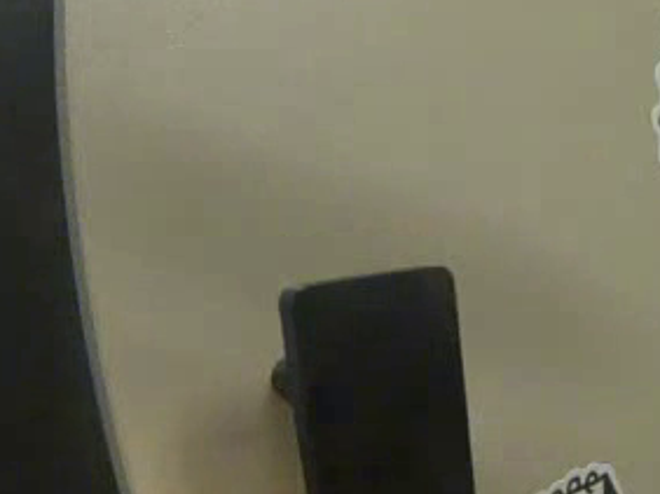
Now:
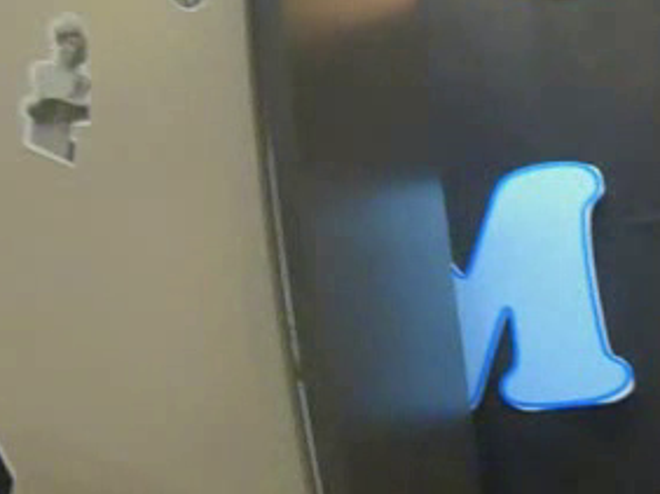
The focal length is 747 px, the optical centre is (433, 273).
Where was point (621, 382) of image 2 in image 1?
out of view
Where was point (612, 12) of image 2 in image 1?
out of view
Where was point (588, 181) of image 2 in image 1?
out of view
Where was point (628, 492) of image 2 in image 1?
out of view
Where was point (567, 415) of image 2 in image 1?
out of view
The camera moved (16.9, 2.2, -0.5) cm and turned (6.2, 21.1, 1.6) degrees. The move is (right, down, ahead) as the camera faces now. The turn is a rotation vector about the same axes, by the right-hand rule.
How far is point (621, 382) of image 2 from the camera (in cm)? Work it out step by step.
Match in image 1: out of view, so can't triangulate
Depth ≈ 79.2 cm
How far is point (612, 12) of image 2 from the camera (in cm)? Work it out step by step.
Match in image 1: out of view, so can't triangulate
Depth ≈ 81.9 cm
